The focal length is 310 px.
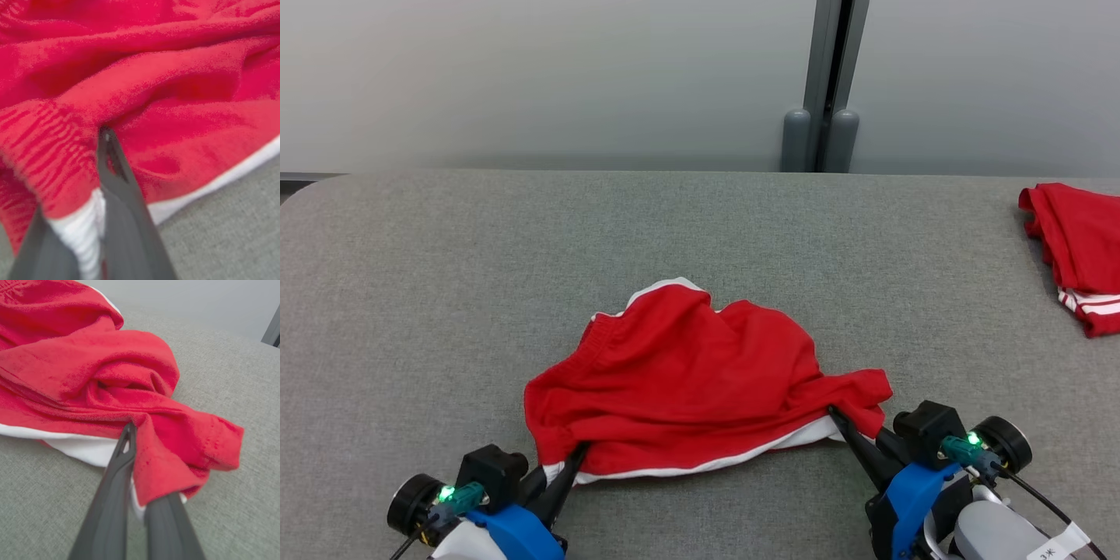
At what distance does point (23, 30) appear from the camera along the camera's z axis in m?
0.127

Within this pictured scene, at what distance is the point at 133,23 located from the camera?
0.166m

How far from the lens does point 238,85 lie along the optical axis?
15.3 cm

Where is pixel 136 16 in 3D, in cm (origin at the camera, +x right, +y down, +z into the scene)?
(-0.2, -6.8, 16.7)

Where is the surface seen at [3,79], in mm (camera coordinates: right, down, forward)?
(-55, -24, 118)

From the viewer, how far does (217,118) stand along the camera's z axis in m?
0.140

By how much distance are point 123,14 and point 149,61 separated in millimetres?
52

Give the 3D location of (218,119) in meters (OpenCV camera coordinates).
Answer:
(0.033, -0.009, 0.140)

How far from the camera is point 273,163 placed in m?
0.157

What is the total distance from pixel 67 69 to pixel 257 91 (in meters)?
0.094

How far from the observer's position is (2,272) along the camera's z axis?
0.374ft

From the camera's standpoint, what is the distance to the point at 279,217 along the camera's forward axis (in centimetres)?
14.5

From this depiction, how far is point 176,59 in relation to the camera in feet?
0.436

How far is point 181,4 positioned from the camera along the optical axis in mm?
168
